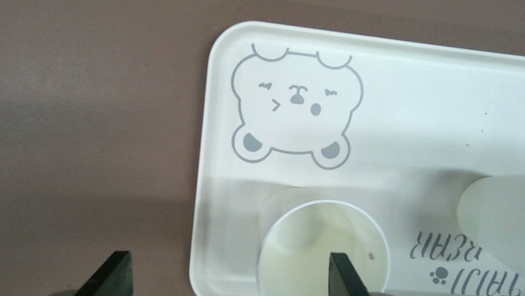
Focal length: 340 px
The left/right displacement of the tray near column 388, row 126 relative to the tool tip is 11.9 centimeters right.
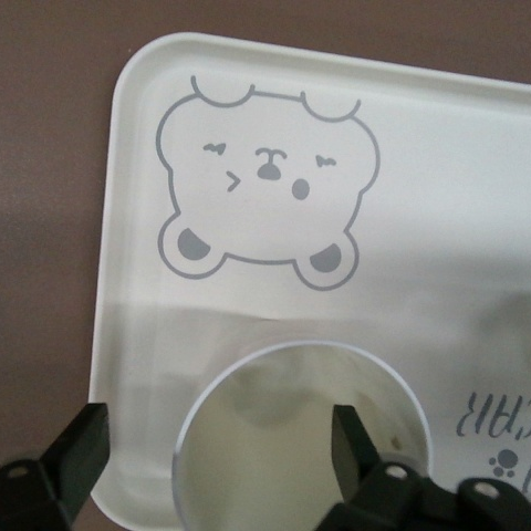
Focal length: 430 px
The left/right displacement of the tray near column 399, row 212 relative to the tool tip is 8.3 centimeters right.
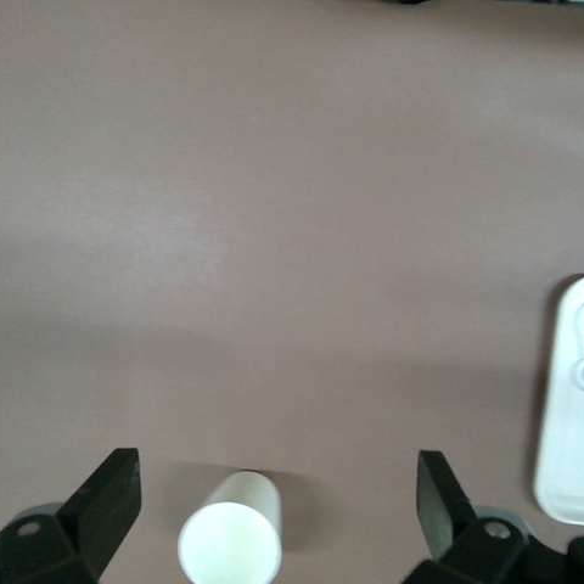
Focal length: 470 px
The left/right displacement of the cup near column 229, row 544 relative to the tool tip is 5.0 centimeters left.
